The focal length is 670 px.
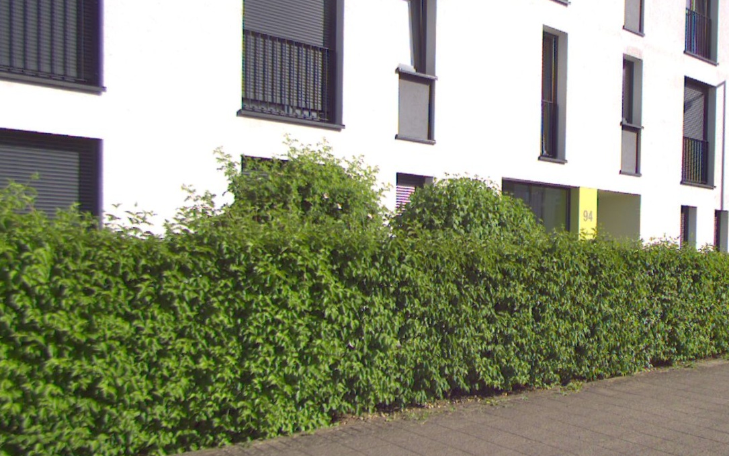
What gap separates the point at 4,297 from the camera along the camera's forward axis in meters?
4.22

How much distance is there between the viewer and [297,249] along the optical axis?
5.09 m

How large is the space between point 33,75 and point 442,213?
443 centimetres

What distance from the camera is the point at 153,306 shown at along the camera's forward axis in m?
4.58

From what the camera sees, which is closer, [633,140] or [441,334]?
[441,334]

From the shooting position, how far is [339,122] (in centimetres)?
946

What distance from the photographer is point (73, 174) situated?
7.95 meters

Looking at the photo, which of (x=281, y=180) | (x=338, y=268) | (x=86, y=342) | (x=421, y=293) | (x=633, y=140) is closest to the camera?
(x=86, y=342)

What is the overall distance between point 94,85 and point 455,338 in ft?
15.7

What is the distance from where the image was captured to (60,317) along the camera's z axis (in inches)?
164

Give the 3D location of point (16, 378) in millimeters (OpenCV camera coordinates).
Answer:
(-2005, 852, 4202)

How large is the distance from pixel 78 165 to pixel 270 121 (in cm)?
227

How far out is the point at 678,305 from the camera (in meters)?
7.73

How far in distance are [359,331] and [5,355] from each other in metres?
2.38

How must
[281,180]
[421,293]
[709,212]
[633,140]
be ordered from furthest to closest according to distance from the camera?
[709,212] > [633,140] > [281,180] > [421,293]

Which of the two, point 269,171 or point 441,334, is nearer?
point 441,334

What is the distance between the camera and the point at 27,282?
13.7 ft

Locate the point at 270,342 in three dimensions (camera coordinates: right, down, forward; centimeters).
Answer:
(-67, 81, 501)

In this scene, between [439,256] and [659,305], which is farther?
[659,305]

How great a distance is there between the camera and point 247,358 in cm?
484

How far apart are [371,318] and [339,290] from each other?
40 cm

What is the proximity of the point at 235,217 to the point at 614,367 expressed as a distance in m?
4.57

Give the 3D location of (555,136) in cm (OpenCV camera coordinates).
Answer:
(360, -166, 1227)
